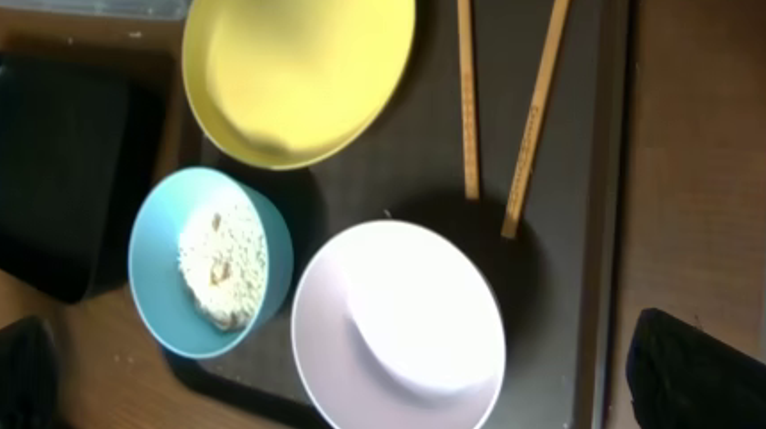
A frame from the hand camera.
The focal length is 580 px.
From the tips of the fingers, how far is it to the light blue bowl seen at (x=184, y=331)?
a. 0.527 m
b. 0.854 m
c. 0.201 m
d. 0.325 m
d.
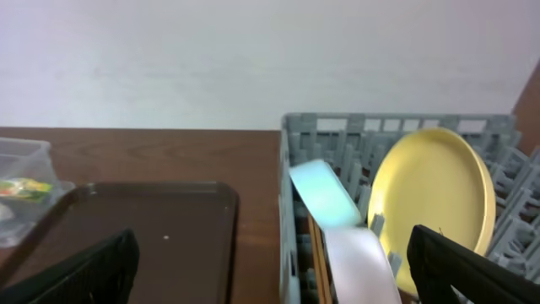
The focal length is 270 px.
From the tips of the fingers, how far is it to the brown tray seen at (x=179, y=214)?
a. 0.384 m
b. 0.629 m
a.
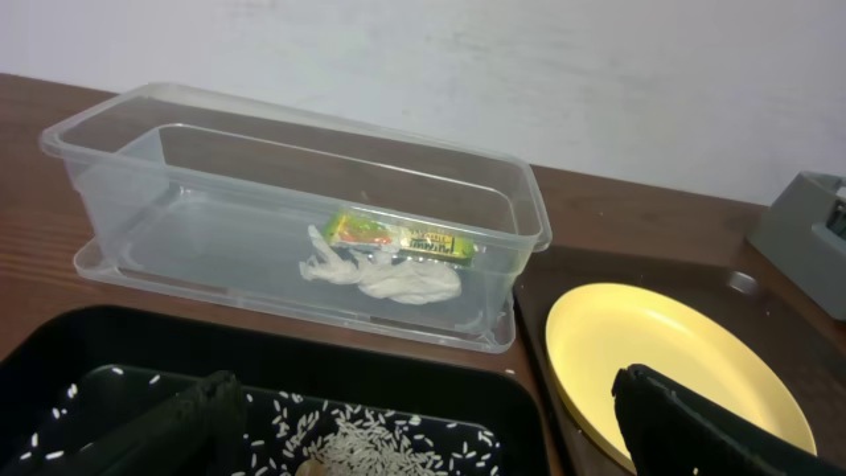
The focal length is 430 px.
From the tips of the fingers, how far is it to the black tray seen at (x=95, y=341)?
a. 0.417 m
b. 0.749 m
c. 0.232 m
c.
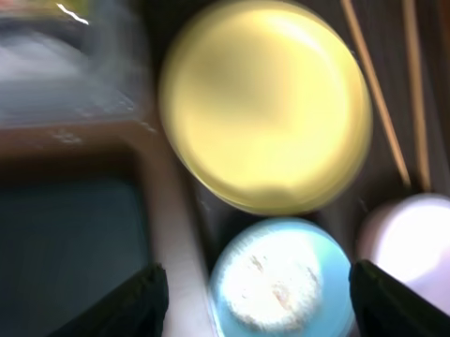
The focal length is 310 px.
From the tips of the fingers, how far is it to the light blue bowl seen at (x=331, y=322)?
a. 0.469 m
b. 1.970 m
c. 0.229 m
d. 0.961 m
c.
